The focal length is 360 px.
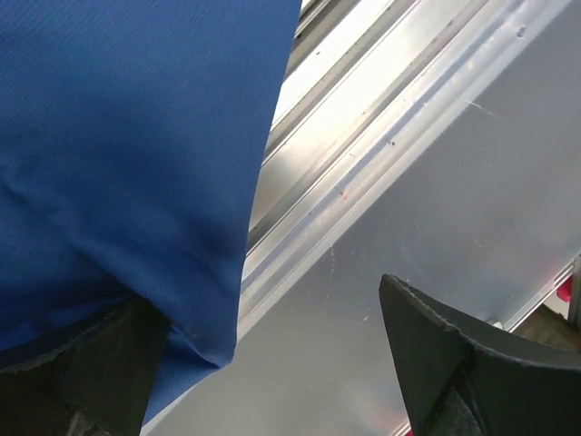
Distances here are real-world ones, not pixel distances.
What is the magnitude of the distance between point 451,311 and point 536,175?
0.789 ft

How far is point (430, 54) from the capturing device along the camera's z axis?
158mm

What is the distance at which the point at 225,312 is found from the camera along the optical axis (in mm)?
141

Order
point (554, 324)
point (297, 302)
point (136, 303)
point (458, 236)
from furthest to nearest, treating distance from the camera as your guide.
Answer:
point (554, 324) > point (458, 236) > point (297, 302) > point (136, 303)

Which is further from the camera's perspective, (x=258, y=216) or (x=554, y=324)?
(x=554, y=324)

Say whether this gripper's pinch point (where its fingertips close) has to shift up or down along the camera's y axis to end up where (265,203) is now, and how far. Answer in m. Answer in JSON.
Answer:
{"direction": "up", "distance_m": 0.032}

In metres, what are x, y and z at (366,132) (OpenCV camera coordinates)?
(0.032, -0.041, 0.164)

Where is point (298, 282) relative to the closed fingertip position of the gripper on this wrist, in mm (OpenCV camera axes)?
(9, 10, 51)

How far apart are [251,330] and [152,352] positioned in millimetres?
84

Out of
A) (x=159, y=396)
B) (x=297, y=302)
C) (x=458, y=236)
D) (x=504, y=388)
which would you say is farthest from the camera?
(x=458, y=236)

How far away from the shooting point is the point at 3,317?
0.118 meters

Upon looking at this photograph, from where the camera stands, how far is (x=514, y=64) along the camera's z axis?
19.1 centimetres

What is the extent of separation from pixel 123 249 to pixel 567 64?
10.60 inches

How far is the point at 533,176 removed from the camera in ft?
0.916

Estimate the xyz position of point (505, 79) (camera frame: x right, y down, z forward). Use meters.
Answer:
(0.116, -0.078, 0.194)

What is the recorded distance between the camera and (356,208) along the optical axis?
0.189 m

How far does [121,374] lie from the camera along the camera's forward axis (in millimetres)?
101

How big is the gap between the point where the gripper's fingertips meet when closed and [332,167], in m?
0.058

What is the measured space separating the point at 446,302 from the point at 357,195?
0.665 ft

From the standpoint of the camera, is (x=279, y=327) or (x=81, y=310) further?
(x=279, y=327)

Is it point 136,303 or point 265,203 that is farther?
point 265,203

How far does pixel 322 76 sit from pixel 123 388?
12.6 cm

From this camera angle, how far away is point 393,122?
0.169m

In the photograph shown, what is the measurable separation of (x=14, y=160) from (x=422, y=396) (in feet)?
0.413

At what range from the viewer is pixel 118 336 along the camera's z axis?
3.92 inches

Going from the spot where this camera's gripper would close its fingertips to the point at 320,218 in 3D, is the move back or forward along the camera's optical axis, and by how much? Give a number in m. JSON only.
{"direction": "forward", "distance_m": 0.031}

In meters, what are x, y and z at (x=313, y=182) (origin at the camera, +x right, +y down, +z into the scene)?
(0.008, -0.018, 0.165)
